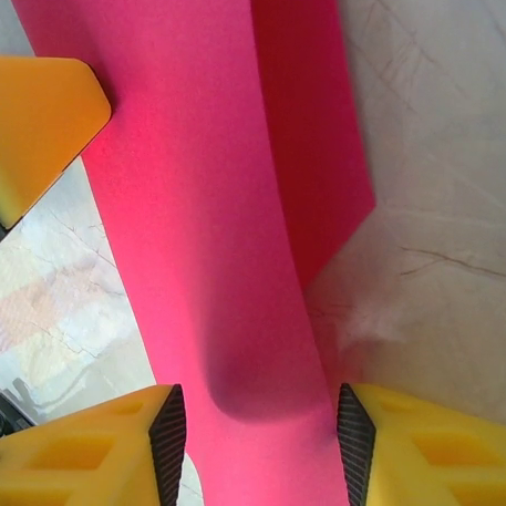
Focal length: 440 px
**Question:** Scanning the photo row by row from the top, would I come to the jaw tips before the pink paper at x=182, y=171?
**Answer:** No.

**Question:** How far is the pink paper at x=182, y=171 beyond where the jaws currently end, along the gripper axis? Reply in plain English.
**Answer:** Around 0.026 m forward.

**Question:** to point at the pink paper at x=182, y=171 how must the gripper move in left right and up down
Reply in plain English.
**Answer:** Move the gripper 0.018 m left and 0.044 m up.

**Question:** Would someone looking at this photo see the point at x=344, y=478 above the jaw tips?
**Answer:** No.

